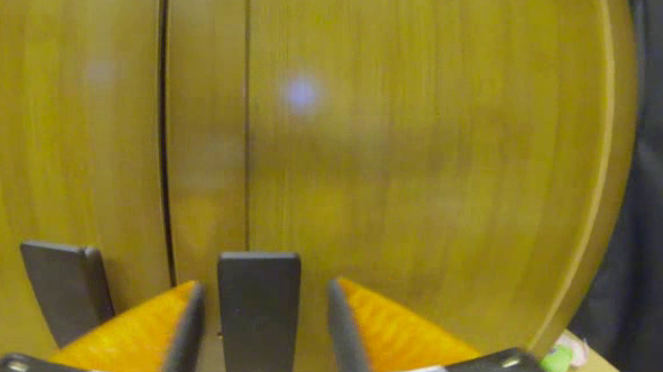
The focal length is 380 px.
The image puts pixel <567, 164> at a depth of 6.8 inches.
The vector from pixel <365, 294> to pixel <100, 114> has a length of 5.2 inches.
The distance between the lens and pixel <100, 114> is 4.7 inches.
Between pixel <169, 134> and pixel <460, 105>, the one closer to the camera is pixel <169, 134>.
Pixel <23, 210> is at a depth of 4.9 inches.
